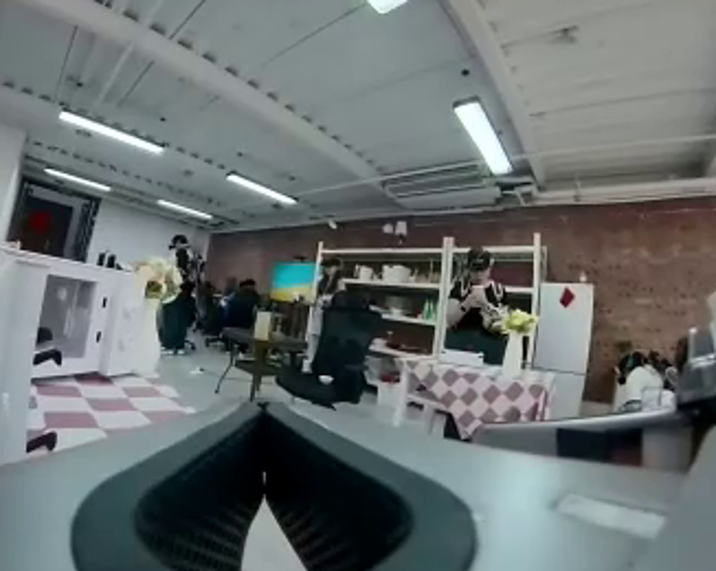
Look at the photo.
### What's the camera depth reading for the point at column 515, row 86? A rough figure will do. Answer in a sentence.
The point at column 515, row 86 sits 2.2 m from the camera.

### Say which is nearer to the lens: the point at column 113, row 181 or the point at column 495, row 97. Answer in a sentence.
From the camera's viewpoint, the closer of the point at column 113, row 181 and the point at column 495, row 97 is the point at column 495, row 97.

### is the camera less than 0.3 m away from the point at column 154, row 295
no

### So how far away from us is the point at column 209, row 187 in this picture? A rough figure will do. Answer in a sentence.
The point at column 209, row 187 appears at a camera distance of 4.3 m.

